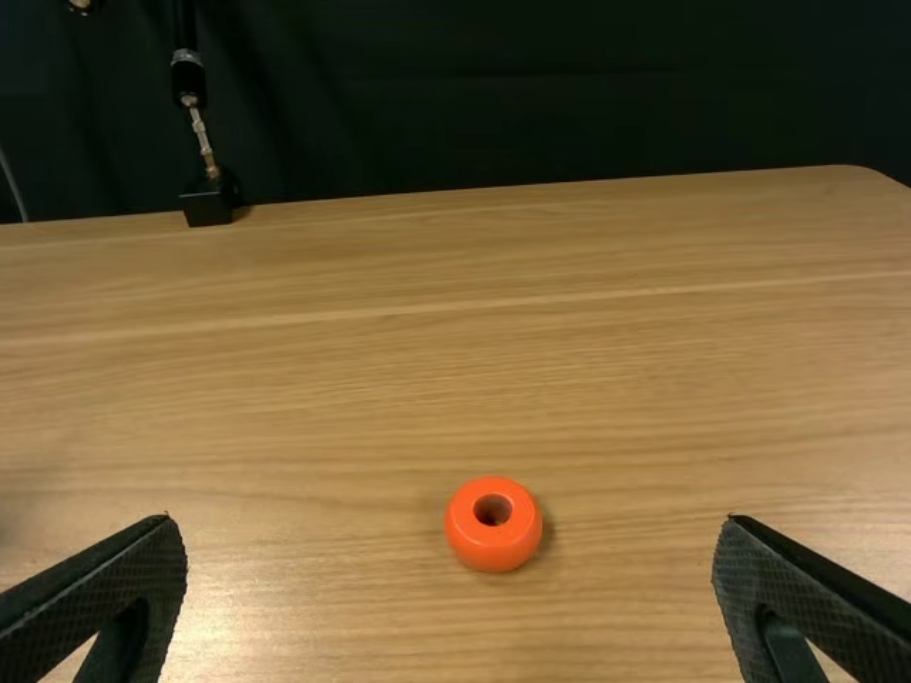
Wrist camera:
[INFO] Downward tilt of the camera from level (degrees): 37
